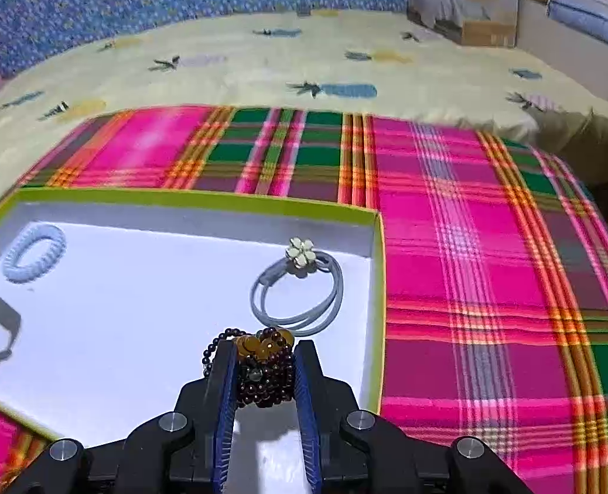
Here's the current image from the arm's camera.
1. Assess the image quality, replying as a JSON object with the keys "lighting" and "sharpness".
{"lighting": "indoor, bright enough to see clearly", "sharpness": "slightly soft and grainy"}
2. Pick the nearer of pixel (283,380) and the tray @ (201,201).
pixel (283,380)
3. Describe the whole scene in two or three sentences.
A black gripper with blue inner pads reaches into a white box with a yellow-green rim, with dark beads between its fingers. A pale blue coiled hair tie and a grey band with a flower decoration lie in the box. The box rests on a pink, green and orange plaid cloth, and behind it is a cream fabric printed with pineapples.
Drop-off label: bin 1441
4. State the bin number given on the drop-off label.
Bin 1441
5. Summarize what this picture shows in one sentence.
A black two-fingered gripper holds a dark beaded item over a shallow white box with a green rim, which also contains hair ties and sits on a bright plaid cloth.
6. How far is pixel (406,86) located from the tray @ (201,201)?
Around 0.587 m.
